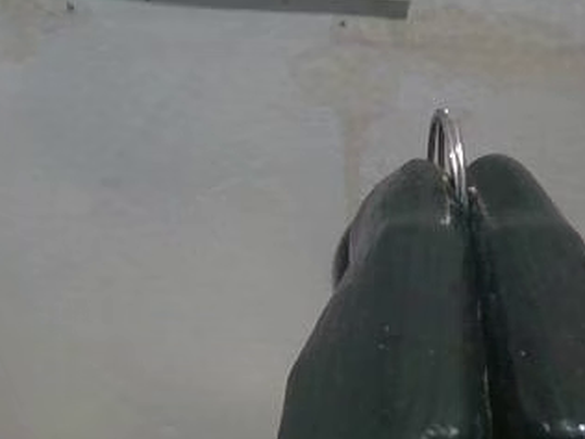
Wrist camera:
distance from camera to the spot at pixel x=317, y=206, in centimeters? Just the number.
45.9
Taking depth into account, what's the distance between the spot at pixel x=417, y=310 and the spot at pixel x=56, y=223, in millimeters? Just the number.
512
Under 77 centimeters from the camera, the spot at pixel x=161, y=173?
Yes
